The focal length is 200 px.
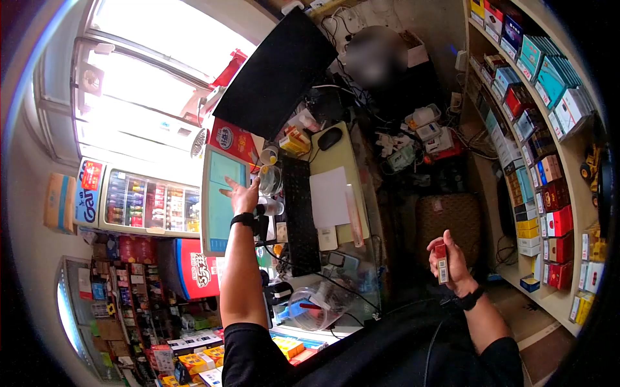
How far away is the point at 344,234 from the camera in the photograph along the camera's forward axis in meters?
0.693

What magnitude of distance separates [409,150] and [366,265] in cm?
71.2

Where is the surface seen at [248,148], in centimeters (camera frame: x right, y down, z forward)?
(-27.2, -19.9, 83.8)

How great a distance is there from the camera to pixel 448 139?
3.101ft

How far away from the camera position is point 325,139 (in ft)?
2.599

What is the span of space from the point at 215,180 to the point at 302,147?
390mm

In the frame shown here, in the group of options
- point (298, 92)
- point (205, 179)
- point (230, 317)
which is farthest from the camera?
point (298, 92)

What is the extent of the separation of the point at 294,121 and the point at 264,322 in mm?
754

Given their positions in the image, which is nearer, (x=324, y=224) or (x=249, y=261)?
(x=249, y=261)

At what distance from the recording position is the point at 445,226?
84.6 cm

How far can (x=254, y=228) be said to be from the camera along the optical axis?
485mm

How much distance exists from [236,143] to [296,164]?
0.900 ft

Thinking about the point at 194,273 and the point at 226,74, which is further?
the point at 194,273

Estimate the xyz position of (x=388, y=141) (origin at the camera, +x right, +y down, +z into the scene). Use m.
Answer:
(0.481, -0.320, 1.127)

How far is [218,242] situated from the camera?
0.560m

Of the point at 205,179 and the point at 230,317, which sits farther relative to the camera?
the point at 205,179

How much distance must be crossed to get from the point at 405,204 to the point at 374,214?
0.666 metres

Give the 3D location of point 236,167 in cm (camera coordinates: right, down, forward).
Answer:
(-28.5, -10.0, 72.9)

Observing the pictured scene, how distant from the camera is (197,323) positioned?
2179 mm

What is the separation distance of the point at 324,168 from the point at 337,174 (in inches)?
2.90

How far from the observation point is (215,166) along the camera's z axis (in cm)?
63.6

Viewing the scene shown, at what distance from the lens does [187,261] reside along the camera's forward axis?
1787 mm

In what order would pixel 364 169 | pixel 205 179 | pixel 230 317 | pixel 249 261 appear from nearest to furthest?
pixel 230 317 → pixel 249 261 → pixel 205 179 → pixel 364 169
